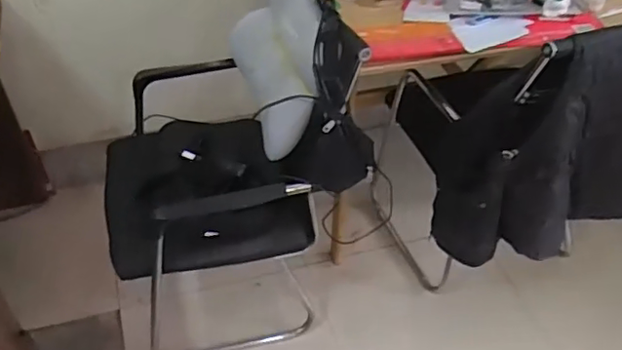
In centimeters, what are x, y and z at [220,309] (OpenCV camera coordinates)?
(-25.8, 38.5, 162.9)

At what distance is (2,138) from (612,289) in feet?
6.14

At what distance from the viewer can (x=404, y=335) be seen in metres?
1.72

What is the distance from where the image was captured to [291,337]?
4.983ft

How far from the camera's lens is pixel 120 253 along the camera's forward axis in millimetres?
1325

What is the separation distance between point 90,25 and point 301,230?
97.8 centimetres

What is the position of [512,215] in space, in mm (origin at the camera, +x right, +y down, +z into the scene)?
(430, 89, 1278)

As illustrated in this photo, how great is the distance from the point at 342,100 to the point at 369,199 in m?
0.76

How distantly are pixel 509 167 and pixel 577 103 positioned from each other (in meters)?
0.17

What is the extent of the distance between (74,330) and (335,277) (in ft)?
2.51

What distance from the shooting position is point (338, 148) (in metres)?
1.17

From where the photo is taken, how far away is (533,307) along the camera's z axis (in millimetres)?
1735

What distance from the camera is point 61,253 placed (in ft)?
5.69

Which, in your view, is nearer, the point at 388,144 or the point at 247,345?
the point at 247,345

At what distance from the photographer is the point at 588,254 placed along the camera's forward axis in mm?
1730

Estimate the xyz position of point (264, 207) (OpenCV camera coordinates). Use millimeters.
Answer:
(-105, 73, 1297)

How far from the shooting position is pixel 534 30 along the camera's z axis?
148.9 centimetres

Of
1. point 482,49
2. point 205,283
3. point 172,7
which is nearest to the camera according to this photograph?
point 482,49

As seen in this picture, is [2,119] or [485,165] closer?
[485,165]

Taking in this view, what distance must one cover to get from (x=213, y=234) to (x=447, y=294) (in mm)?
769

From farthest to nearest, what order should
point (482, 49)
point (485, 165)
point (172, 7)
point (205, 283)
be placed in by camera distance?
point (172, 7)
point (205, 283)
point (482, 49)
point (485, 165)

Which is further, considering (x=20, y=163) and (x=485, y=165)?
(x=20, y=163)

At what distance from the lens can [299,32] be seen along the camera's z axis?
124.4 cm
